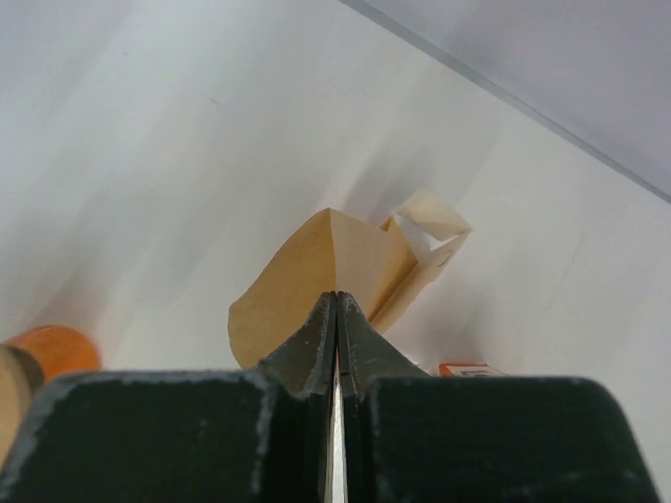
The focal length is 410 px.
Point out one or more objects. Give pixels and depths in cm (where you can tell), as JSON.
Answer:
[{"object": "small orange box", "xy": [472, 369]}, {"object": "brown paper coffee filter", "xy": [299, 281], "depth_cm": 14.8}, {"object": "open filter packet", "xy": [429, 239]}]

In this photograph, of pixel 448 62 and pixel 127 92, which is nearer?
pixel 127 92

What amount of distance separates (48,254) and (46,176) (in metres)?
0.08

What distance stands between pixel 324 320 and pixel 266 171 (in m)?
0.35

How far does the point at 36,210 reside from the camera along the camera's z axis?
1.347 feet

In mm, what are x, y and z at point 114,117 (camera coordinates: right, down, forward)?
(-229, -137, 429)

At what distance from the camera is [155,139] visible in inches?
16.98

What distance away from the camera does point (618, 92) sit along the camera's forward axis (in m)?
0.39

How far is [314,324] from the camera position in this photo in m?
0.11

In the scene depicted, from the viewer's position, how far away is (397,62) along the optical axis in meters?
0.47

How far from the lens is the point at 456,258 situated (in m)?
0.45

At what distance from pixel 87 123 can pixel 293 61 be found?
8.89 inches

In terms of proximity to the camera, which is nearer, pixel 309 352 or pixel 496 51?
pixel 309 352

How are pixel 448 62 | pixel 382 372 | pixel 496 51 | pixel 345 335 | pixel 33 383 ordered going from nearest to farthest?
pixel 382 372, pixel 345 335, pixel 33 383, pixel 496 51, pixel 448 62

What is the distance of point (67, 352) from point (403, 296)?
31.1 centimetres

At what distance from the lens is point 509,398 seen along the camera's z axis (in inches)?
1.27

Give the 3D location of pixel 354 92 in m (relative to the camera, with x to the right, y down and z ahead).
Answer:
(0.022, -0.175, 0.460)

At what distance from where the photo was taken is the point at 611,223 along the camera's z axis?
470 mm
